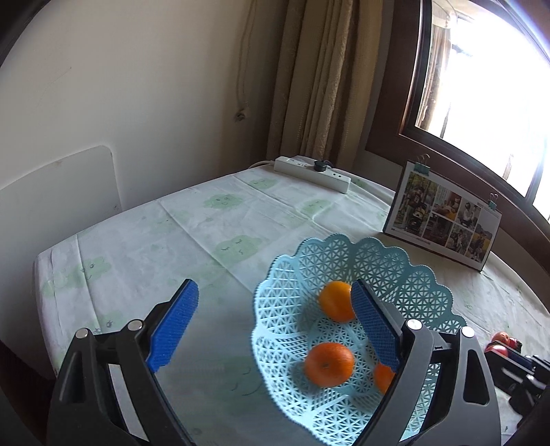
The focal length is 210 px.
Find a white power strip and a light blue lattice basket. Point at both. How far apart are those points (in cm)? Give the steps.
White power strip: at (333, 180), depth ~ 46.1 cm
Light blue lattice basket: at (291, 323), depth ~ 17.4 cm
Difference across the image ~ 22.6 cm
Depth difference = 46.1 - 17.4 = 28.7 cm
Straight-line distance = sqrt(difference across the image**2 + depth difference**2) = sqrt(22.6**2 + 28.7**2) = 36.5 cm
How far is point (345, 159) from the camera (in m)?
0.745
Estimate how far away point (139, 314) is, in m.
0.159
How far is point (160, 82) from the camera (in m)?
0.425
